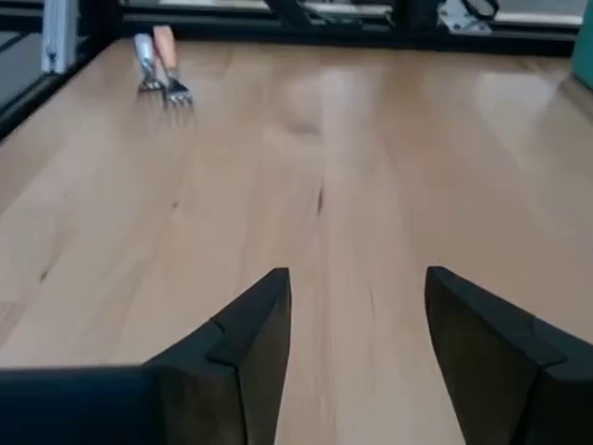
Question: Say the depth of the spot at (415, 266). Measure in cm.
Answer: 20.6 cm

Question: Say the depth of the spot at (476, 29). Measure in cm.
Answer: 44.8 cm

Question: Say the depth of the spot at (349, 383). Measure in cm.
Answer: 15.9 cm

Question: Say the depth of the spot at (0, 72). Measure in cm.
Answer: 37.1 cm

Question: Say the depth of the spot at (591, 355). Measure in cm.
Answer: 6.1 cm

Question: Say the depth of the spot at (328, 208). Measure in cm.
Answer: 24.1 cm

